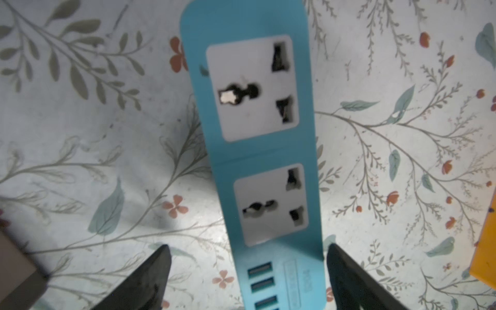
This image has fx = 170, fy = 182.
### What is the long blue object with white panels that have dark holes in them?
It is a power strip with sockets.

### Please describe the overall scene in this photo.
A blue power strip with white socket panels lies on a pale cloth printed with leaves, branches and small flowers. Two dark gripper fingers reach in from the bottom, one on each side of the strip. A brown object shows at the lower left edge, and something orange-yellow shows at the right edge.

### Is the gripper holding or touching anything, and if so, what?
It looks to be at the blue power strip.

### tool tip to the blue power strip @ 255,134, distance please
The fingertips are 6 centimeters from the blue power strip @ 255,134.

